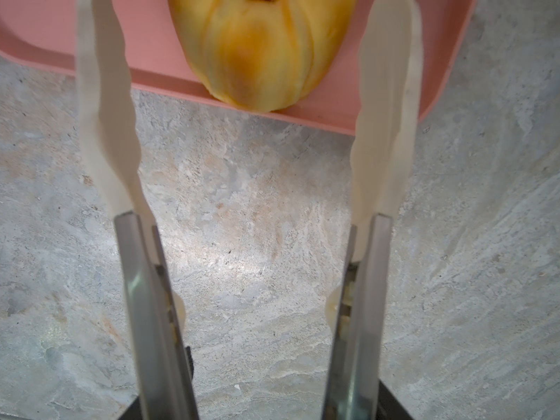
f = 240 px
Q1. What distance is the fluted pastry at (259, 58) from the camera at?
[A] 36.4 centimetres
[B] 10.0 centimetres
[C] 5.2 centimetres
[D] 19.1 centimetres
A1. B

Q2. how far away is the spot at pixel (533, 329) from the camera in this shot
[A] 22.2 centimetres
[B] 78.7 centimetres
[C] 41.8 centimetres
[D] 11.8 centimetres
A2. A

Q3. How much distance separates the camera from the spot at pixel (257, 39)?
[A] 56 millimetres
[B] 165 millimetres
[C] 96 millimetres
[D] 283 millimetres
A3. C

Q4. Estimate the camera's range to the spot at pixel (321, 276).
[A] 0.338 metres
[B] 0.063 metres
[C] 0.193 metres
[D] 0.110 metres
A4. C

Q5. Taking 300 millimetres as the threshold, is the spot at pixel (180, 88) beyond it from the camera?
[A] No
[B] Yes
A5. A

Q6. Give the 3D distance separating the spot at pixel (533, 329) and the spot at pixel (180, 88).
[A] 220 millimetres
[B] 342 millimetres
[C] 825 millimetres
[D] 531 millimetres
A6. B

